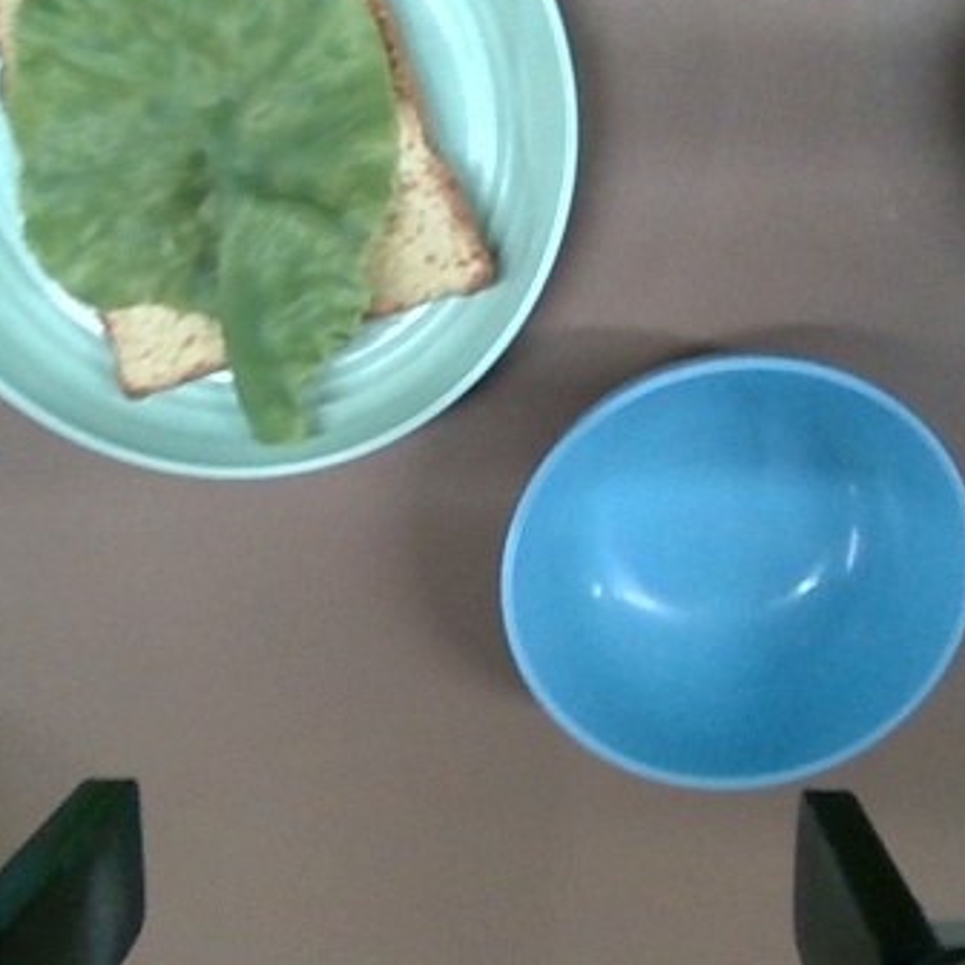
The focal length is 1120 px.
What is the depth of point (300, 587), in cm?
37.7
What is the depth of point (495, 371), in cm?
35.4
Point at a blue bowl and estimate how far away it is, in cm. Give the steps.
Position in the image: (739, 587)
Edge pixels: (740, 357), (740, 785)
Apparent span = 785 - 357 = 428 px
Actual span: about 13.2 cm
Distance from the camera = focal length * actual span / apparent span = 1120 * 13.2 / 428 = 34.5 cm
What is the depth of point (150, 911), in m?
0.42
